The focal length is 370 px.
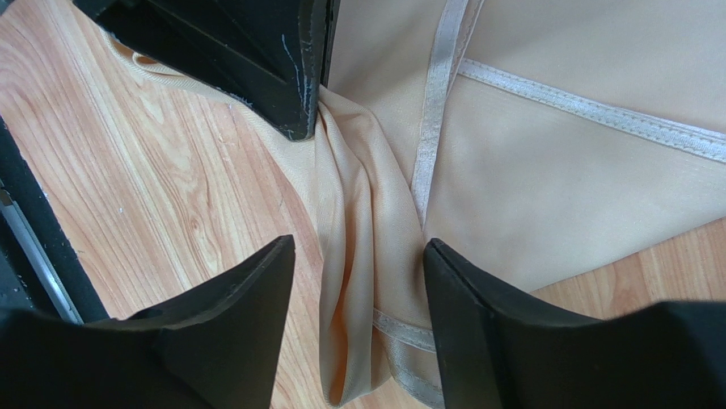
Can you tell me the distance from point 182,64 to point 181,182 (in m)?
0.086

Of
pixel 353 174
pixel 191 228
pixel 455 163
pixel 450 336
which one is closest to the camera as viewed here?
pixel 450 336

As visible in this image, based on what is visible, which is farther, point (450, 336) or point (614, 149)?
point (614, 149)

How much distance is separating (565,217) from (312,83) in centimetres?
12.9

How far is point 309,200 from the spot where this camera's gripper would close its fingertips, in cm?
3.7

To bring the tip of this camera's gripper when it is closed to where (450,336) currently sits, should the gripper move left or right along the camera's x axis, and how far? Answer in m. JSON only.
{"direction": "right", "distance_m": 0.027}

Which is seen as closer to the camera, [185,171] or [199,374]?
[199,374]

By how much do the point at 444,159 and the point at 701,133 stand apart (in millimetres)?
108

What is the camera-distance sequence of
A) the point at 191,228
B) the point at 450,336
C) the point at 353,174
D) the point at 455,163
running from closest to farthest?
the point at 450,336
the point at 353,174
the point at 455,163
the point at 191,228

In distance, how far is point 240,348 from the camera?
0.086 metres

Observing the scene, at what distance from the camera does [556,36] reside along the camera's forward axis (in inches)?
6.05

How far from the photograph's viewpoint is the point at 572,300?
0.176 m

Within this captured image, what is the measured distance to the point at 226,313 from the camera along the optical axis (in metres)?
0.077

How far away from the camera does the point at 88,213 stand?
0.195m

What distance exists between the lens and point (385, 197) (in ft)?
0.486

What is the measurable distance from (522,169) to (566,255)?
0.154ft

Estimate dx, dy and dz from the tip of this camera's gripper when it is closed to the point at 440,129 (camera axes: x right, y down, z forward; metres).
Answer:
(0.038, -0.051, 0.017)

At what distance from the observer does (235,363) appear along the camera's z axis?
0.270ft

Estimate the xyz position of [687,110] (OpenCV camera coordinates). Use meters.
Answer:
(0.140, -0.039, 0.154)

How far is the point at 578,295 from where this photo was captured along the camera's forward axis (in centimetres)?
17.5

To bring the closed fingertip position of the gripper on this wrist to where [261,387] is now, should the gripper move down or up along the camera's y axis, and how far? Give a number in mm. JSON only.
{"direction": "down", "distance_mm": 35}

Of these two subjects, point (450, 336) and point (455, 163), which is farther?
point (455, 163)

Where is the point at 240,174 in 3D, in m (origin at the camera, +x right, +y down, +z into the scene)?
(-0.058, -0.014, 0.181)

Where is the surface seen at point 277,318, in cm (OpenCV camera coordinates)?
(-2.7, 3.8, 12.1)

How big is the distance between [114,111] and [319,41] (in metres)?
0.133

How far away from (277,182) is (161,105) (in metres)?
0.068

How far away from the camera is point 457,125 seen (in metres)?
0.165
